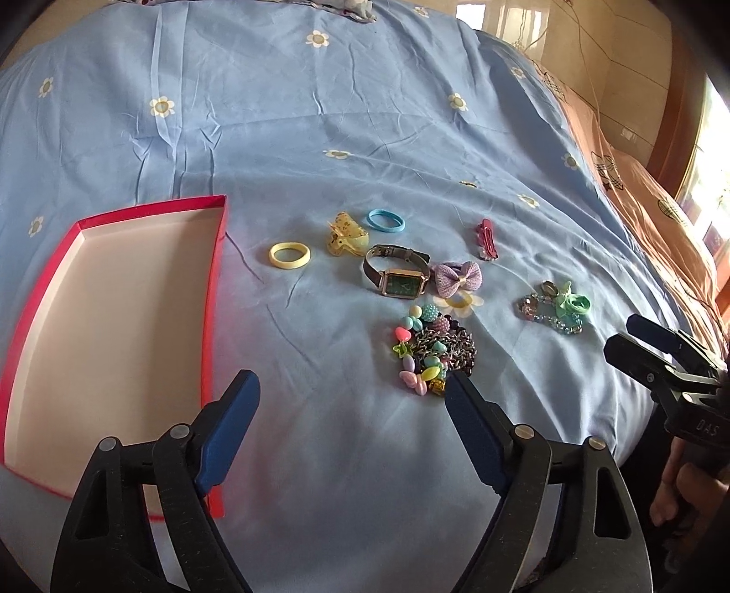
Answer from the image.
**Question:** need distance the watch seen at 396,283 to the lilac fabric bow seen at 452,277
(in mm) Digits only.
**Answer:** 53

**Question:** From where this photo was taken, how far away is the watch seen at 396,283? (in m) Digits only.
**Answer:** 0.223

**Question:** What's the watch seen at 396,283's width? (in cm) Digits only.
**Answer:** 5.6

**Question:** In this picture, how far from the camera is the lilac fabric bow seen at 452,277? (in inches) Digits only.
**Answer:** 9.2

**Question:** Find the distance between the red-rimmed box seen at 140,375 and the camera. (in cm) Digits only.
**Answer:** 15.1

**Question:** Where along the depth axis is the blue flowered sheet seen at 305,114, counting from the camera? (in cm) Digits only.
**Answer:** 42.2

